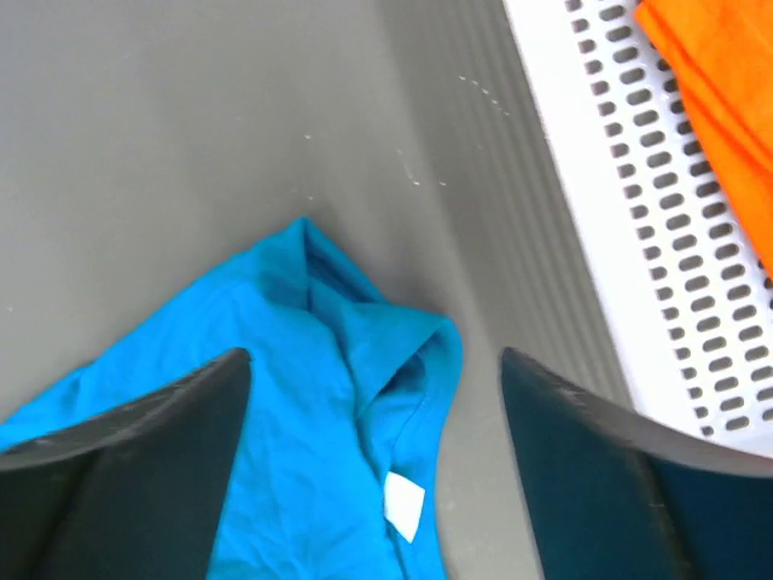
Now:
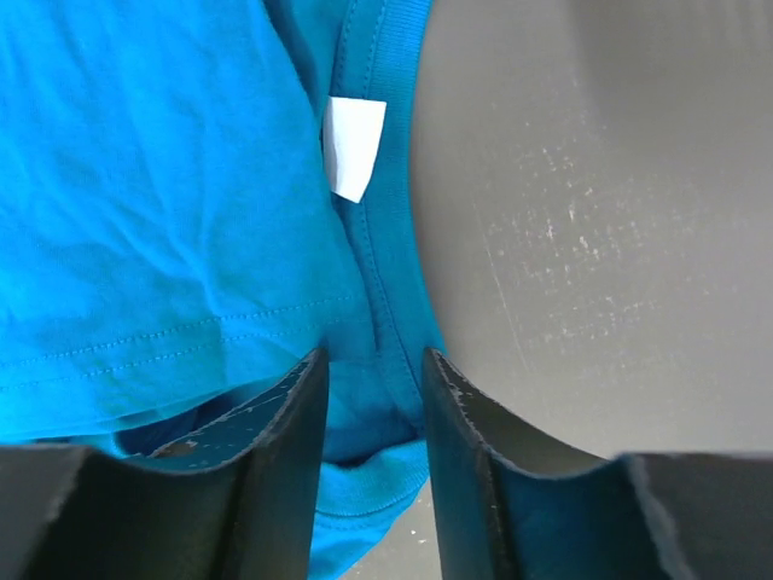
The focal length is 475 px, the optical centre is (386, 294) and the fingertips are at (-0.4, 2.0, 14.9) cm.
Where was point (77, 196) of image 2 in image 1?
[237, 533]
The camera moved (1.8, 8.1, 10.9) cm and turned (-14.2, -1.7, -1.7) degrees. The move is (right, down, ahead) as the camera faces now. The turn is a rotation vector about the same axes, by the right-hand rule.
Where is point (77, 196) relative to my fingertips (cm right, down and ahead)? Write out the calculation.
Same point in image 1: (237, 533)
Lens distortion: small
Corrected for the turn = (237, 533) rotated by (14.2, 1.7, 1.7) degrees = (259, 394)
Shift in y = 394 − 196 = 198 px
Pixels from centre = 394 − 294 = 100 px
Depth = (focal length × move down − pixels from centre × move ahead) / shift = (475 × 8.1 − 100 × 10.9) / 198 = (3847.5 − 1090) / 198 = 2757.5 / 198 = 13.9 cm
Right of the camera ≈ -9.2 cm
Down from the camera ≈ -2.9 cm
Offset = (right, down, depth) − fingertips = (-9.2, -2.9, 13.9) − (-0.4, 2.0, 14.9) = (-8.8, -4.9, -1.0) cm
Between the fingers? no
